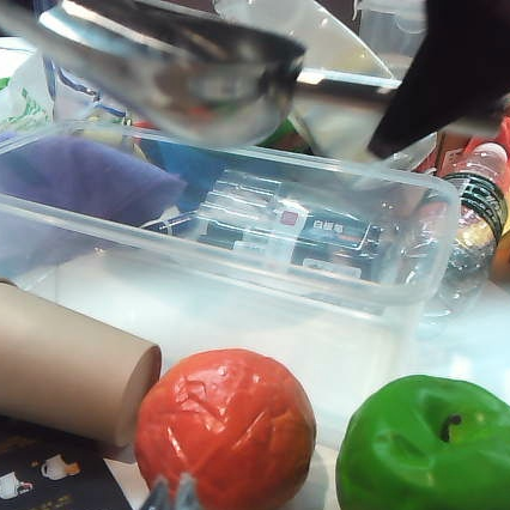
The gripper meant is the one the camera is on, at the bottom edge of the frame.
How far are the gripper fingertips from the red ball located at (x=224, y=432)?

11.3 centimetres

tcp to the battery pack located at (x=302, y=229) along the approach axis, how far

33.2 centimetres

Is the gripper going to be short of the purple cloth located at (x=76, y=180) even after moving 20 centimetres in the direction it points?

Yes

which way to nudge the arm for the purple cloth located at (x=76, y=180), left or right

Left

Quick one: lateral offset from the jaws to the battery pack located at (x=302, y=229)?

Right 6.4 centimetres

